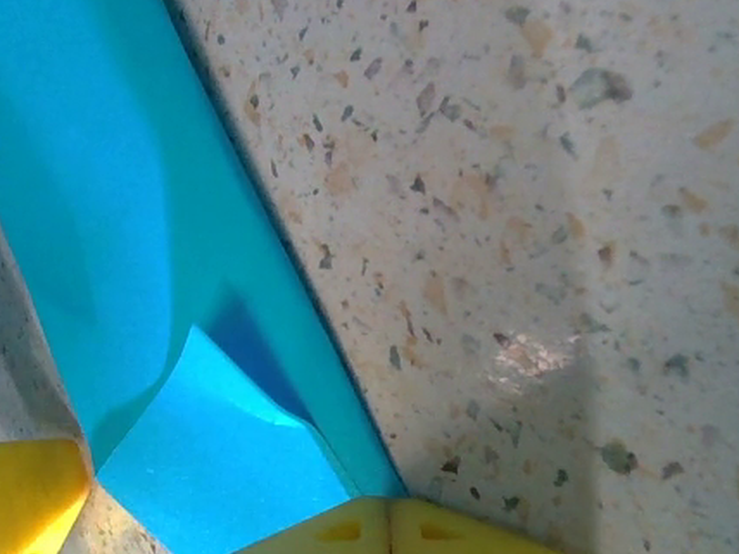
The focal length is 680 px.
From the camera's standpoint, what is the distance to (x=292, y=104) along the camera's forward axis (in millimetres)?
93

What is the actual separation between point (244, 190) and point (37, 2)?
0.07 metres

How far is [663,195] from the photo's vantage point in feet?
0.20

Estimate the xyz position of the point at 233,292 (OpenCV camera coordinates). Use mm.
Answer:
(-21, 2, 105)

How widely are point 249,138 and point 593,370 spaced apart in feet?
0.20

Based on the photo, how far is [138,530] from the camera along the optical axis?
0.522ft

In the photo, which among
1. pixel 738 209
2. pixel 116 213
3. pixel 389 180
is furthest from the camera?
pixel 116 213

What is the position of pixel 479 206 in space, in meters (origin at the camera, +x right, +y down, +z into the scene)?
(0.012, -0.008, 0.075)

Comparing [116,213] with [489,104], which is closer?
[489,104]

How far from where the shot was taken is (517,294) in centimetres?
7.3

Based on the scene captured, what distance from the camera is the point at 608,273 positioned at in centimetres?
6.5

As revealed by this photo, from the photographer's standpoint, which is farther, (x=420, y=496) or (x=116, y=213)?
(x=116, y=213)

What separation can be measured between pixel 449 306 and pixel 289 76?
0.04 meters

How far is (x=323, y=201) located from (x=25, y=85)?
8.8cm

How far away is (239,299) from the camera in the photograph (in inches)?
4.12

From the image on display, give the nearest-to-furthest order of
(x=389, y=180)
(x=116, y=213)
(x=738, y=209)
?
(x=738, y=209)
(x=389, y=180)
(x=116, y=213)

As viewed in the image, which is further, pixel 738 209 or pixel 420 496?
pixel 420 496

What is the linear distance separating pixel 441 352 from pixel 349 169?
2.6cm

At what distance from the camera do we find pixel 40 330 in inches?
7.10

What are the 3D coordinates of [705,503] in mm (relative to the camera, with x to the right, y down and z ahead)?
(32, 21, 63)

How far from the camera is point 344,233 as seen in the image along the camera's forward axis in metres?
0.09

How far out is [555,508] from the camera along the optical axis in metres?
0.07

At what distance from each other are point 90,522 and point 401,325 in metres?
0.14
